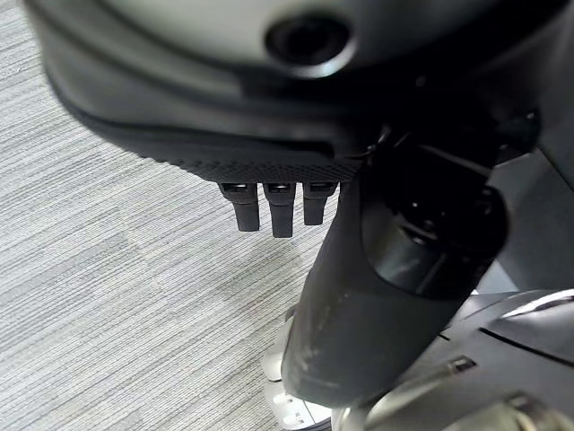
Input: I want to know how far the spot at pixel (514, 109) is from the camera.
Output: I'd estimate 66 mm.
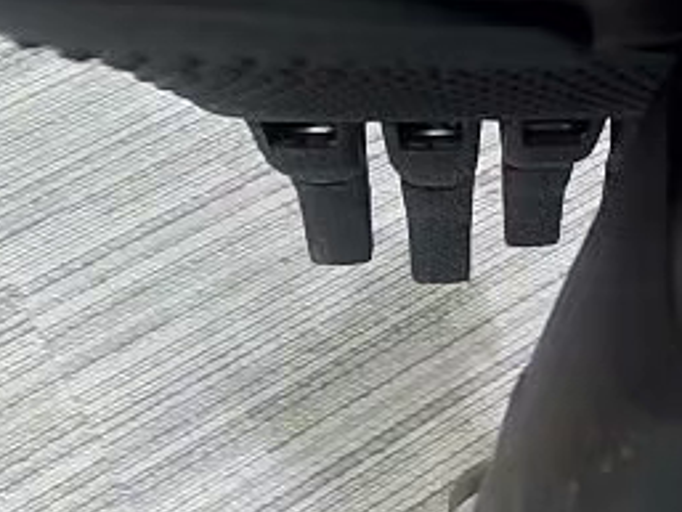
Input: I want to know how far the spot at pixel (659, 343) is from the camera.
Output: I'd estimate 63 mm.
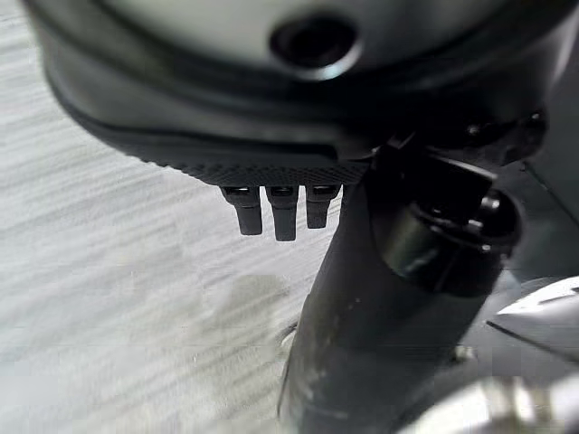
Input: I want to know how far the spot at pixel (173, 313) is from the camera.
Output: I'd estimate 588 mm.
